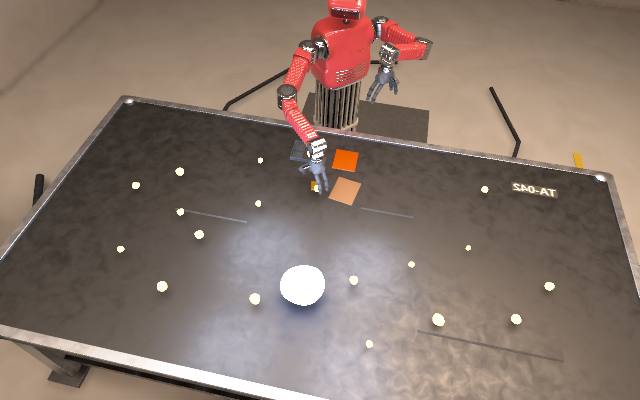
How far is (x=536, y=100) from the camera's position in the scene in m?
3.99

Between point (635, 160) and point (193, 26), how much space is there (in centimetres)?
436.7

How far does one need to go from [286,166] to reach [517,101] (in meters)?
2.75

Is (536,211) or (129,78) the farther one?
(129,78)

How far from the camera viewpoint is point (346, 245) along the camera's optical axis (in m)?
1.92

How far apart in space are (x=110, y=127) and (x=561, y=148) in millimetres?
3392

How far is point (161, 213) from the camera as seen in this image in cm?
200.4

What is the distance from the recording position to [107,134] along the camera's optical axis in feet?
7.62

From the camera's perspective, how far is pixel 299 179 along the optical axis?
2.16 metres

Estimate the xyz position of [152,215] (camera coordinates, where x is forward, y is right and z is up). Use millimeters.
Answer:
(1996, -775, -72)

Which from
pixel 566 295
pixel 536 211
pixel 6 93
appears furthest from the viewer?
pixel 6 93

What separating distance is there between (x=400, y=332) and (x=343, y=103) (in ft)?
4.75

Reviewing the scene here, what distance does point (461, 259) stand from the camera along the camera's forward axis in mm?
1892

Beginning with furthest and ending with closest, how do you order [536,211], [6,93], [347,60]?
[6,93] > [347,60] > [536,211]

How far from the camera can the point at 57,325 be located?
5.442 ft

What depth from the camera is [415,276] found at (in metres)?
1.83

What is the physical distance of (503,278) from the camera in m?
1.84

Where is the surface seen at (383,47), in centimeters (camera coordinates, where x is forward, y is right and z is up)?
(195.1, 28.7, 69.0)

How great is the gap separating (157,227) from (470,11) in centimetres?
454.1

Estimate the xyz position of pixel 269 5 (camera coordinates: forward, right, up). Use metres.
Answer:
(4.946, -0.579, 2.231)

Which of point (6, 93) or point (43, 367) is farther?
point (6, 93)

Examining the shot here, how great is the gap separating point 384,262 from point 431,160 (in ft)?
2.27

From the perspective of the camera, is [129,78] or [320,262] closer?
[320,262]
